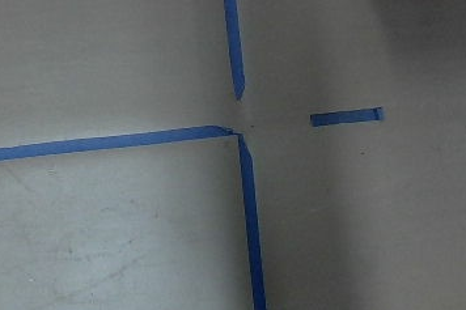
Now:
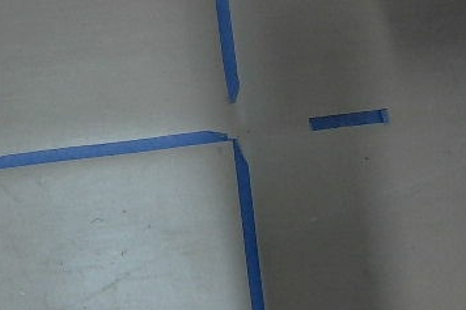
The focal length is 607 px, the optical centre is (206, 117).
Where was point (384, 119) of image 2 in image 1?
[379, 117]
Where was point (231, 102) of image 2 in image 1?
[236, 98]
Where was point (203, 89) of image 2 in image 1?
[210, 86]
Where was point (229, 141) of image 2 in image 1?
[235, 136]
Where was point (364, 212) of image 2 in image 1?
[359, 204]
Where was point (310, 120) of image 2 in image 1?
[311, 117]
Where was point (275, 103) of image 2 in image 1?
[278, 101]
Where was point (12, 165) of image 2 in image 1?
[25, 155]
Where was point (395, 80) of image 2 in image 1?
[390, 81]
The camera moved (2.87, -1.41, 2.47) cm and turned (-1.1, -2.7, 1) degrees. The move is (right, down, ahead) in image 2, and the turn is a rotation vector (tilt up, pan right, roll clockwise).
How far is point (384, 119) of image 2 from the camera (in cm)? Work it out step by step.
Same point in image 1: (379, 117)
Lens distortion: small
With the camera's turn undone = (379, 117) rotated by (1.1, 2.7, -1) degrees = (410, 102)
Disparity in x = 410 - 384 = 26 px
Pixels from centre = 410 - 206 = 204 px
Depth = (focal length · move right - pixels from centre · move ahead) / disparity = (607 · 2.87 - 204 · 2.47) / 26 = (1742.09 - 503.88) / 26 = 1238.21 / 26 = 47.6 cm
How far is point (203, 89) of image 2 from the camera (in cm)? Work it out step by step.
Same point in image 1: (210, 86)
Lens distortion: small
With the camera's turn undone = (210, 86) rotated by (1.1, 2.7, -1) degrees = (238, 74)
Disparity in x = 238 - 203 = 35 px
Pixels from centre = 238 - 206 = 32 px
Depth = (focal length · move right - pixels from centre · move ahead) / disparity = (607 · 2.87 - 32 · 2.47) / 35 = (1742.09 - 79.04) / 35 = 1663.05 / 35 = 47.5 cm
